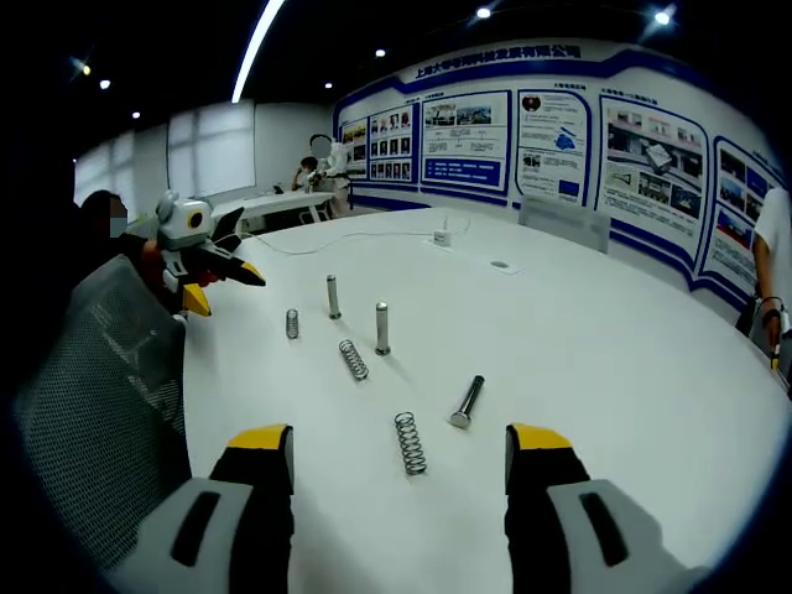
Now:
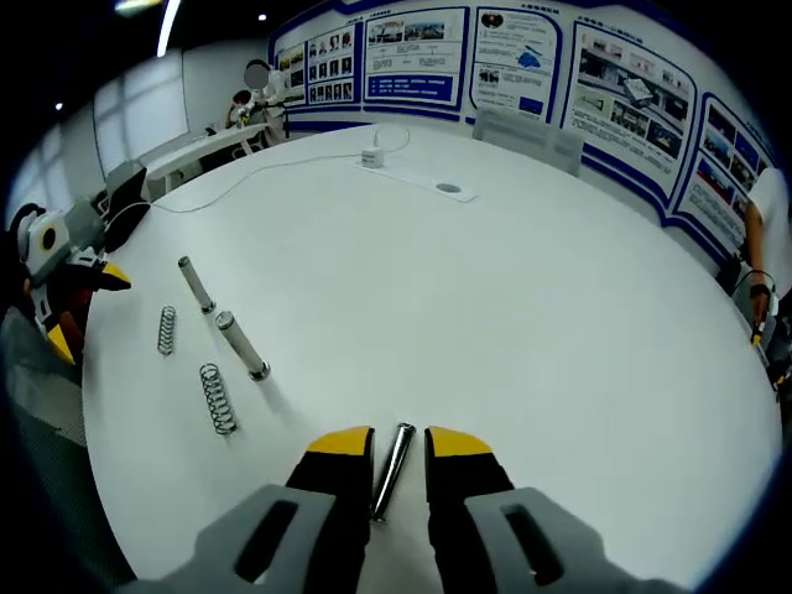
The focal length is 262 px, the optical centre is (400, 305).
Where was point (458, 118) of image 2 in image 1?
[506, 203]
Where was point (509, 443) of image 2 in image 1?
[541, 399]
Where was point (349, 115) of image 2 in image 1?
[408, 195]
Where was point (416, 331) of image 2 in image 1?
[482, 341]
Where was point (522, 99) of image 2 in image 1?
[561, 182]
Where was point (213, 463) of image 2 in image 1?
[343, 399]
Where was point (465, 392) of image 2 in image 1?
[513, 372]
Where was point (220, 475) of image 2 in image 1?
[348, 406]
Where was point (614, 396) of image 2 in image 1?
[614, 386]
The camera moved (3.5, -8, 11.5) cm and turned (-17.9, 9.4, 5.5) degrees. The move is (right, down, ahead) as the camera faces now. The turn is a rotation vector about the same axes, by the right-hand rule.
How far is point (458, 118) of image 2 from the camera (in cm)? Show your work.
Same point in image 1: (506, 203)
Lens distortion: too large to triangulate
Estimated depth ≈ 176.3 cm
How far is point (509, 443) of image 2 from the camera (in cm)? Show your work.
Same point in image 1: (541, 399)
Lens distortion: too large to triangulate
Estimated depth ≈ 13.5 cm
